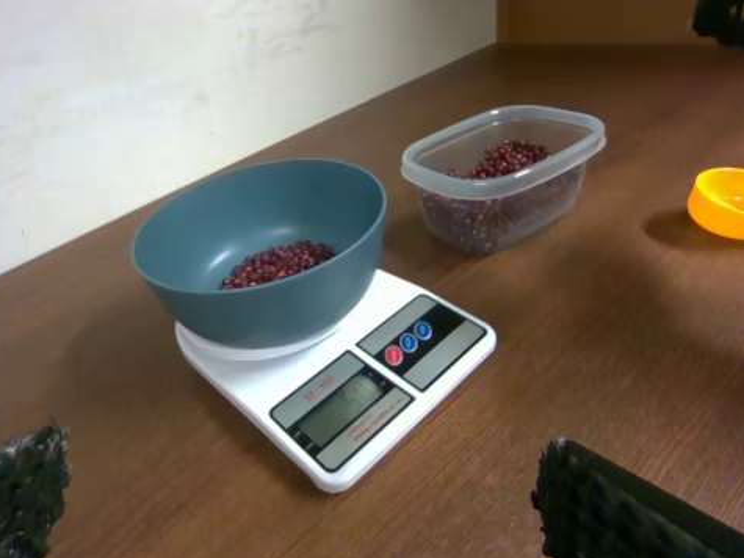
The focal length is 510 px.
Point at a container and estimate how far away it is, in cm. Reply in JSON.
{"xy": [483, 213], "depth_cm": 39.0}
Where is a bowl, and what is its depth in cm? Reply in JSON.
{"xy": [273, 204], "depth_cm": 41.0}
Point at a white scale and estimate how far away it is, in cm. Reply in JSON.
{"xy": [335, 392], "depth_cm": 30.6}
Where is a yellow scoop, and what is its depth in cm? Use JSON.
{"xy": [743, 204], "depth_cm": 37.9}
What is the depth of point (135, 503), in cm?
29.2
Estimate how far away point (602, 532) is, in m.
0.079
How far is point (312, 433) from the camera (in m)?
0.287
